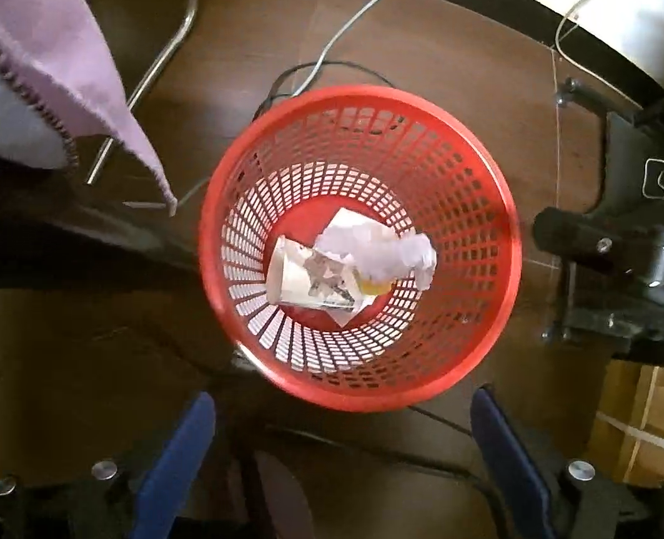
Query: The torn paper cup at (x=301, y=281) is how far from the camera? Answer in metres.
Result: 0.328 m.
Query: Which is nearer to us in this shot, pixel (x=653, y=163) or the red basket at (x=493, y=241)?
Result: The red basket at (x=493, y=241).
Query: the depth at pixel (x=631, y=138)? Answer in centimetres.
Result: 72.0 cm.
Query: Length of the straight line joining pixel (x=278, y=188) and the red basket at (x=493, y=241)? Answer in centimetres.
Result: 17.9 cm.
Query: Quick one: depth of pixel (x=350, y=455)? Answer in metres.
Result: 0.636 m.
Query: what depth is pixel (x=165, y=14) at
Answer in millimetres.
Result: 641 mm.
